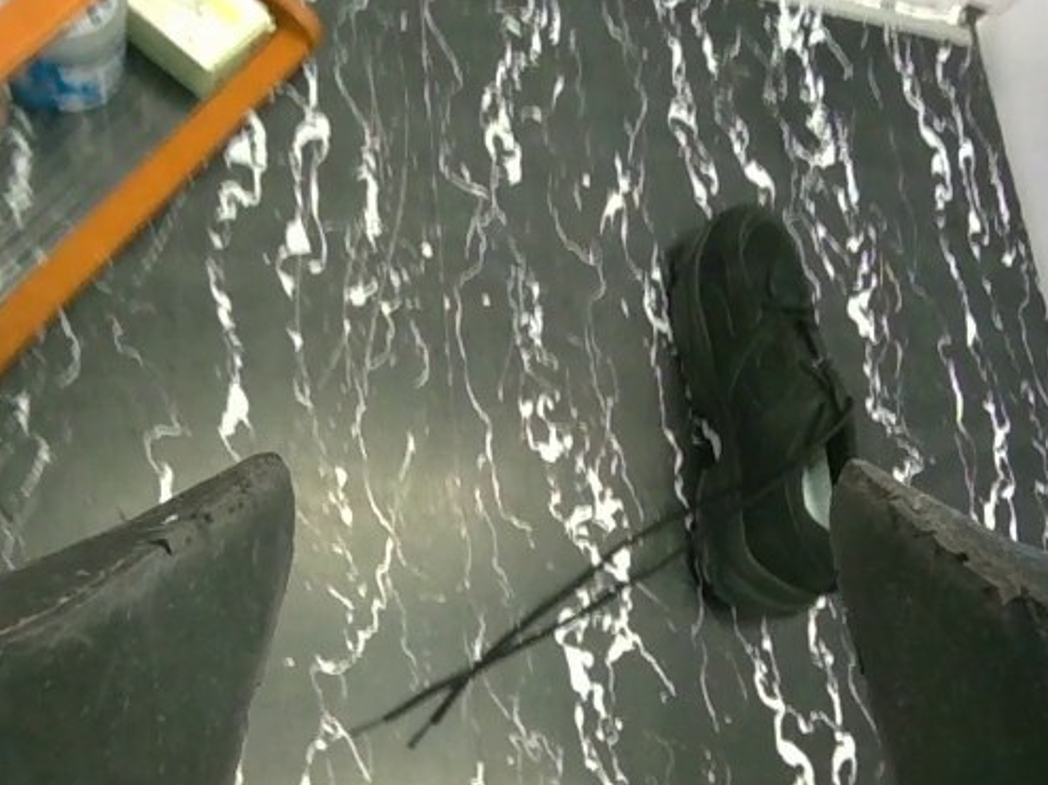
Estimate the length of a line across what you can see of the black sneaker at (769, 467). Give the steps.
Real size ≈ 27.2 cm
Opposite edges: (747, 206), (782, 614)
Size in pixels = √((782 − 747)² + (614 − 206)²) = 409 px
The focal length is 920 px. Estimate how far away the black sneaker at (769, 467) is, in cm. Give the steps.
Distance = focal length × real size ÷ size in pixels = 920 × 27.2 ÷ 409 = 61.2 cm
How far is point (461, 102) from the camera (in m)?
0.62
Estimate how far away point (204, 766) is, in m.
0.11
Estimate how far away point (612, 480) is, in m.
0.60
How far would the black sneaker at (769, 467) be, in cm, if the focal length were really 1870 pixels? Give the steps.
Distance = focal length × real size ÷ size in pixels = 1870 × 27.2 ÷ 409 = 124.4 cm
